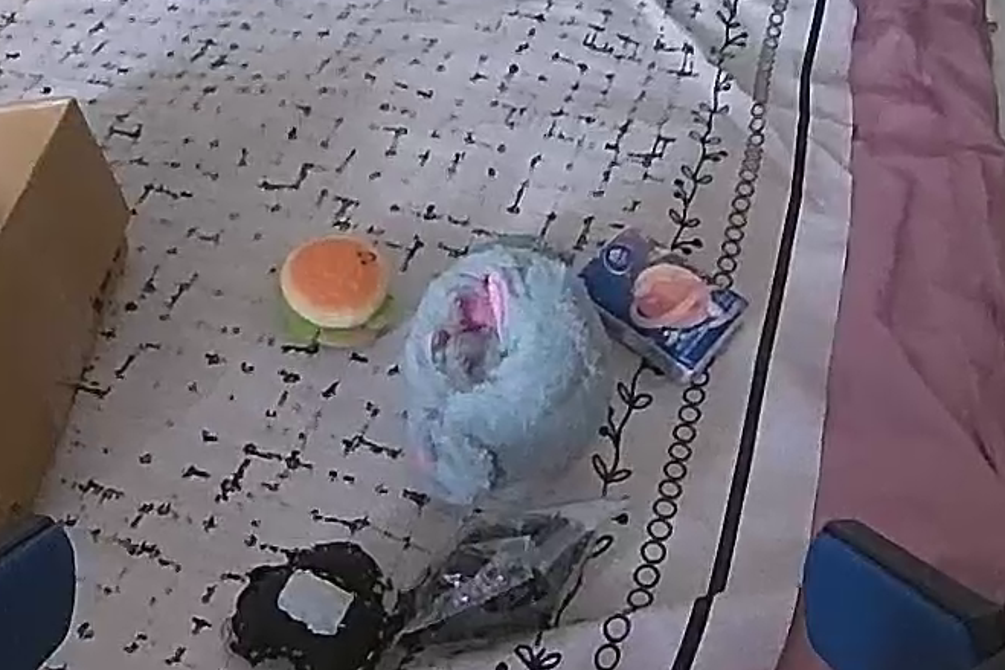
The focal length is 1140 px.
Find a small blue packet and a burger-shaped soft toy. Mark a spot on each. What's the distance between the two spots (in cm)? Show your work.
Small blue packet: at (665, 307), depth ≈ 51.5 cm
Burger-shaped soft toy: at (337, 287), depth ≈ 51.2 cm
Difference in the image plane ≈ 14.9 cm
Depth difference = 51.5 - 51.2 = 0.3 cm
Distance = sqrt(difference in the image plane^2 + depth difference^2) = sqrt(14.9^2 + 0.3^2) = 14.9 cm
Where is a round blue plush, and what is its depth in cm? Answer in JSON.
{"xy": [502, 368], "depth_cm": 43.8}
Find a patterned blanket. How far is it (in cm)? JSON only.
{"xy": [403, 40], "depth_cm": 72.8}
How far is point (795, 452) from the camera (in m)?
0.471
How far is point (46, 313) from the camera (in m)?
0.476
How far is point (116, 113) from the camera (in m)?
0.693
